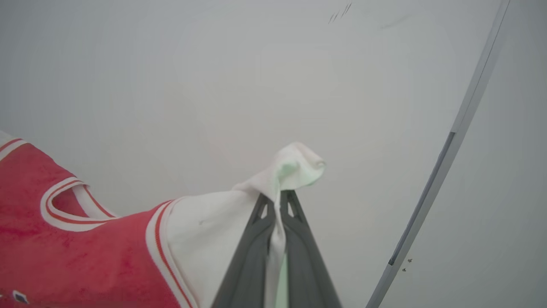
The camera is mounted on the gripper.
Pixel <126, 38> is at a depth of 40cm.
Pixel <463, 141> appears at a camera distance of 39cm.
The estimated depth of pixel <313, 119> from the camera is 41cm.
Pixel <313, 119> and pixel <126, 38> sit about 39cm from each other.
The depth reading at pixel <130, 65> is 41cm.
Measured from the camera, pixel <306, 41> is 37cm away.
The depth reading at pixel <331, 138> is 41cm.
